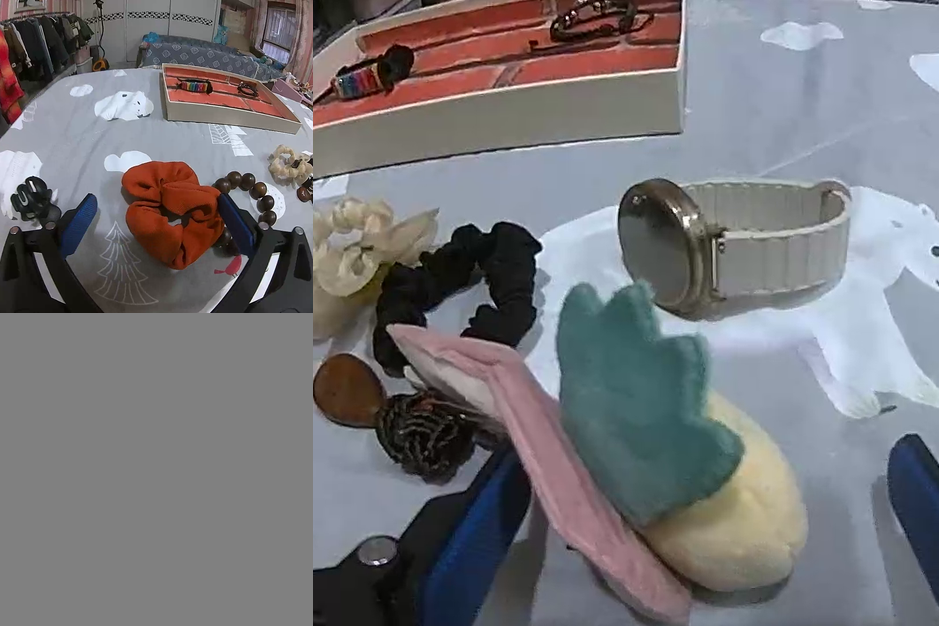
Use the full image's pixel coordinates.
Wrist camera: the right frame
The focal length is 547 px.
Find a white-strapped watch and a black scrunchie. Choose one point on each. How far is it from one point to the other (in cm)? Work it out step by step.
White-strapped watch: pixel (733, 243), depth: about 16.2 cm
Black scrunchie: pixel (468, 279), depth: about 19.4 cm
Offset in the image plane: about 9.9 cm
Depth offset = 19.4 - 16.2 = 3.2 cm
Straight-line distance = sqrt(offset in the image plane^2 + depth offset^2) = sqrt(9.9^2 + 3.2^2) = 10.4 cm
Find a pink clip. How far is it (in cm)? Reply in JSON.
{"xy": [574, 473], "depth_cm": 9.4}
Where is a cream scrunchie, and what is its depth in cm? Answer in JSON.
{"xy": [344, 261], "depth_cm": 15.6}
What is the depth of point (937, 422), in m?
0.142
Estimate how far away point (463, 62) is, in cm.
36.9
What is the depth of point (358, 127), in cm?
24.5
